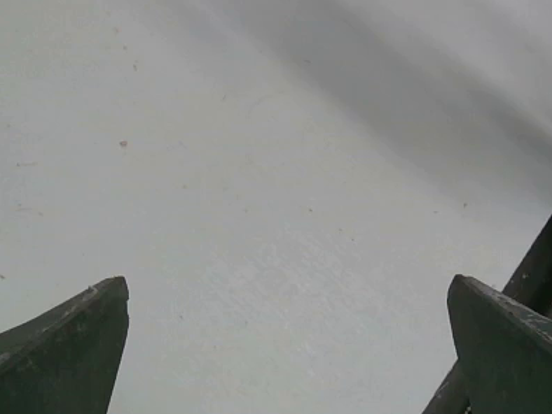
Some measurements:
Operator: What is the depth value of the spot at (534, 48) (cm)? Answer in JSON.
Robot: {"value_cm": 45.7}
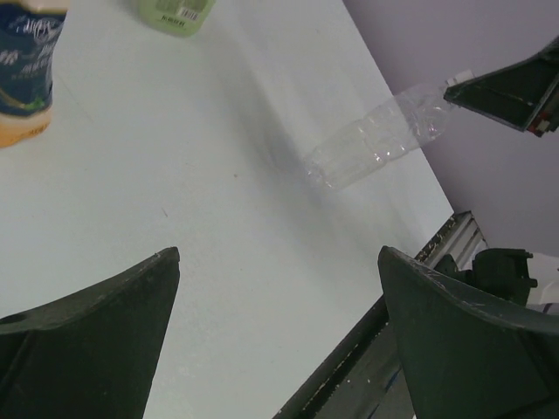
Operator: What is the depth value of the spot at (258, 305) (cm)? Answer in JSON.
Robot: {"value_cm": 38.0}
